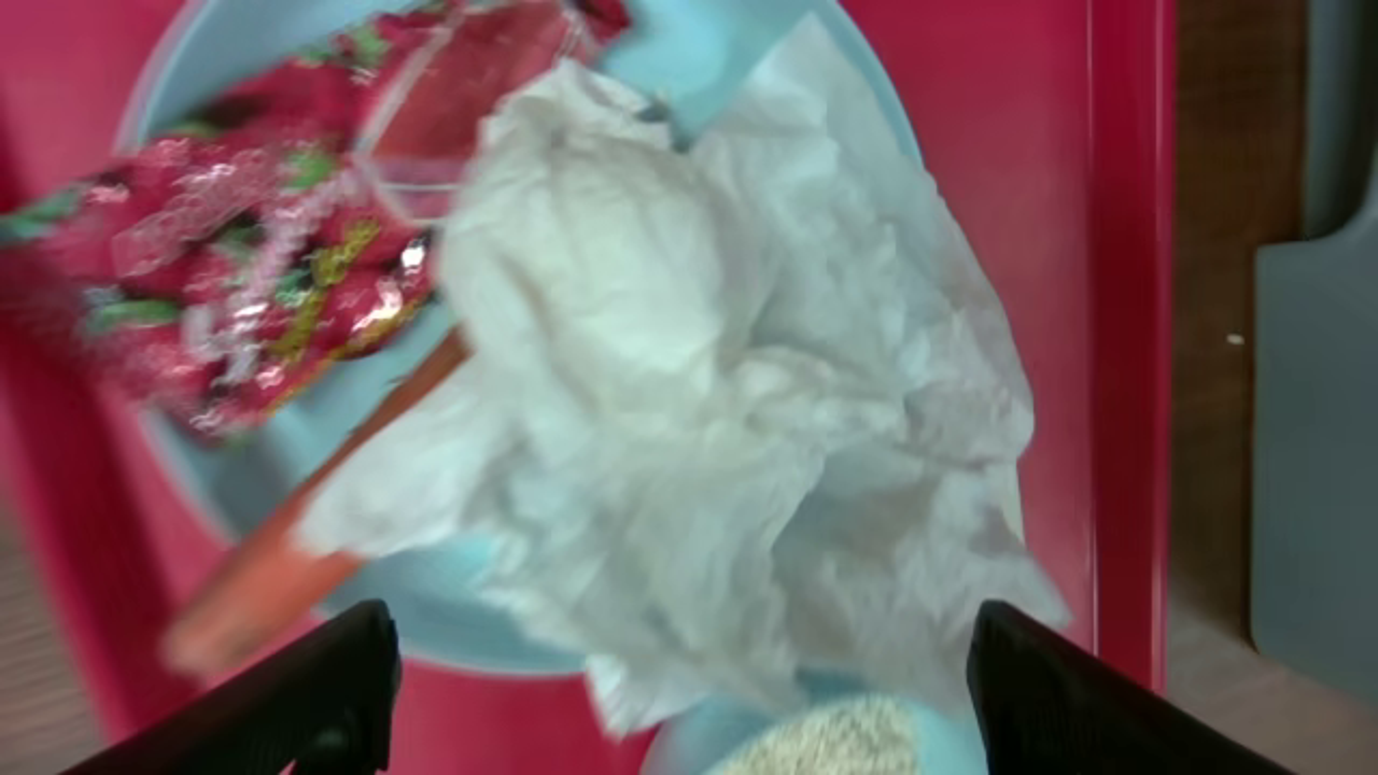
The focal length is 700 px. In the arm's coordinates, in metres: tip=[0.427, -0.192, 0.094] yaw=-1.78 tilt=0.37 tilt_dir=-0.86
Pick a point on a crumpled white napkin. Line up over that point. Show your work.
Crumpled white napkin: at (711, 367)
Spot straight below the gripper: (625, 507)
Gap right in the image ≈ 0.017 m
Gap up in the image ≈ 0.031 m
Image right, in the arm's axes = (cos(yaw), sin(yaw)) = (cos(-1.78), sin(-1.78)) = (-0.208, -0.978)
Image up, in the arm's axes = (-sin(yaw), cos(yaw)) = (0.978, -0.208)
Move = gap right · image right + gap up · image up = 0.017 · (-0.208, -0.978) + 0.031 · (0.978, -0.208) = (0.027, -0.023) m
New position = tip + move = (0.427, -0.192) + (0.027, -0.023) = (0.454, -0.215) m
Distance to move = √(0.027² + (-0.023)²) = 0.035 m
Lined up before moving (within 0.02 m)? 0.035 ≥ 0.02, so no
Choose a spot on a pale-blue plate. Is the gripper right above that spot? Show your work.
Pale-blue plate: at (442, 621)
Spot straight below the gripper: (625, 507)
Gap right in the image ≈ -0.041 m
Gap up in the image ≈ -0.034 m
Image right, in the arm's axes = (cos(yaw), sin(yaw)) = (cos(-1.78), sin(-1.78)) = (-0.208, -0.978)
Image up, in the arm's axes = (-sin(yaw), cos(yaw)) = (0.978, -0.208)
Move = gap right · image right + gap up · image up = -0.041 · (-0.208, -0.978) + (-0.034) · (0.978, -0.208) = (-0.025, 0.047) m
New position = tip + move = (0.427, -0.192) + (-0.025, 0.047) = (0.402, -0.145) m
Distance to move = √((-0.025)² + 0.047²) = 0.053 m
Lined up (within 0.02 m)? 0.053 ≥ 0.02, so no
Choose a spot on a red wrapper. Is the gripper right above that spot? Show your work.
Red wrapper: at (259, 216)
Spot straight below the gripper: (625, 507)
Gap right in the image ≈ -0.072 m
Gap up in the image ≈ 0.060 m
Image right, in the arm's axes = (cos(yaw), sin(yaw)) = (cos(-1.78), sin(-1.78)) = (-0.208, -0.978)
Image up, in the arm's axes = (-sin(yaw), cos(yaw)) = (0.978, -0.208)
Move = gap right · image right + gap up · image up = -0.072 · (-0.208, -0.978) + 0.060 · (0.978, -0.208) = (0.074, 0.058) m
New position = tip + move = (0.427, -0.192) + (0.074, 0.058) = (0.501, -0.134) m
Distance to move = √(0.074² + 0.058²) = 0.094 m
Lined up (within 0.02 m)? 0.094 ≥ 0.02, so no
